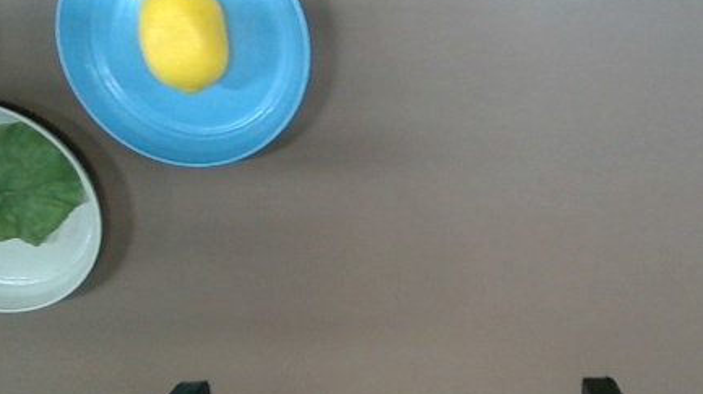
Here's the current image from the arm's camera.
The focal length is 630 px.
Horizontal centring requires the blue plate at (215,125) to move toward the right.
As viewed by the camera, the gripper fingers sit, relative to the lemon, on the right.
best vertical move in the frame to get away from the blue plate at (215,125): down
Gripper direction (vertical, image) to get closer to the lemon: up.
